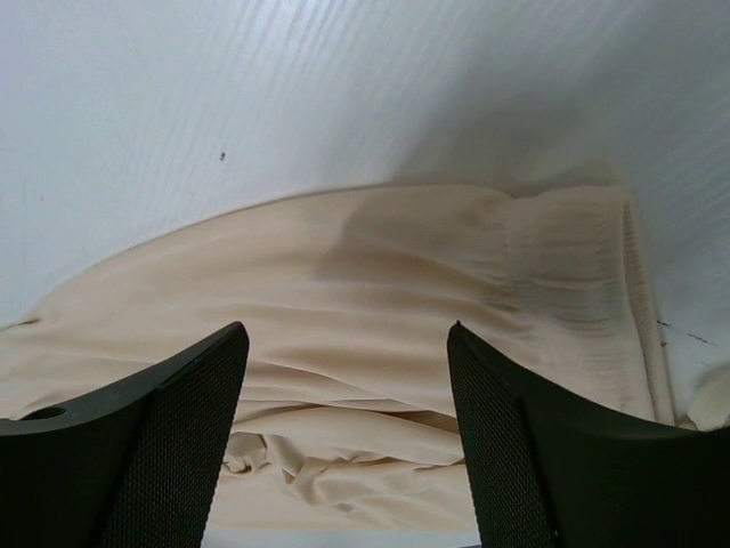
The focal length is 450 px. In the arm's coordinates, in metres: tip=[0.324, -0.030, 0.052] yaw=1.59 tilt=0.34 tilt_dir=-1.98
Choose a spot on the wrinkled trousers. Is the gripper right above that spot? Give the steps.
Wrinkled trousers: at (376, 263)
Going straight down, the gripper lands at: (382, 254)
Offset right in the picture ≈ -0.002 m
Offset up in the picture ≈ -0.005 m
Picture right, in the arm's axes = (cos(yaw), sin(yaw)) = (cos(1.59), sin(1.59)) = (-0.019, 1.000)
Picture up, in the arm's axes = (-sin(yaw), cos(yaw)) = (-1.000, -0.019)
Move = offset right * picture right + offset up * picture up = -0.002 * (-0.019, 1.000) + (-0.005) * (-1.000, -0.019) = (0.005, -0.002) m
Goal = tip + move = (0.324, -0.030) + (0.005, -0.002) = (0.329, -0.032) m
Length of the move = sqrt(0.005^2 + (-0.002)^2) = 0.005 m
Lined up (within 0.02 m)? 0.005 < 0.02, so yes
